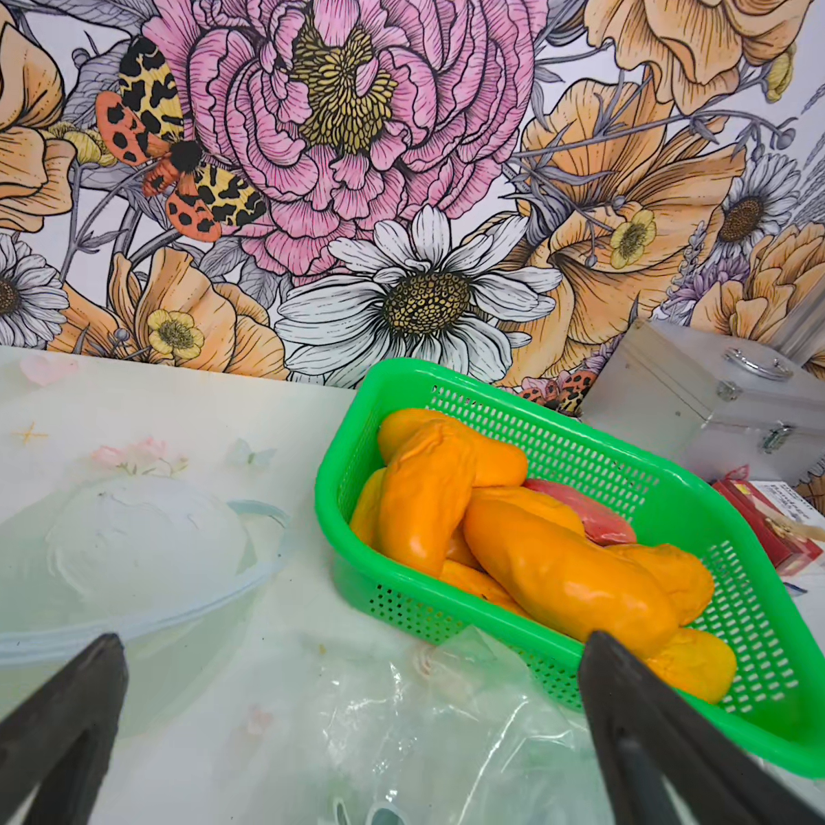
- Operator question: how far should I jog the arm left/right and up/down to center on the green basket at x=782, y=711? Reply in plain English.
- Move the gripper 29.0 cm right and 23.4 cm down.
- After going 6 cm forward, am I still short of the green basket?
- yep
